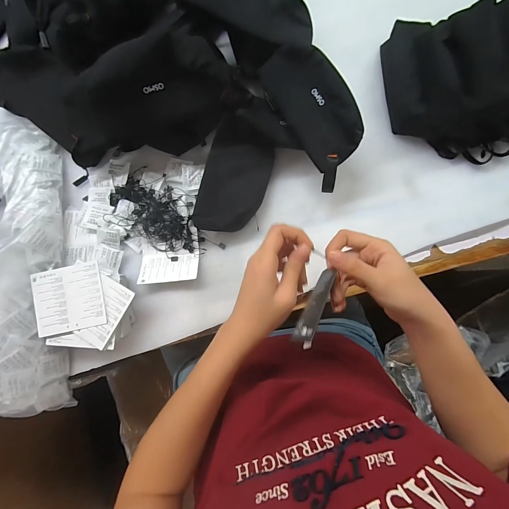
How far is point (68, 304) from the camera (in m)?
0.37
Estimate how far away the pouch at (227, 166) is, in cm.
40.6
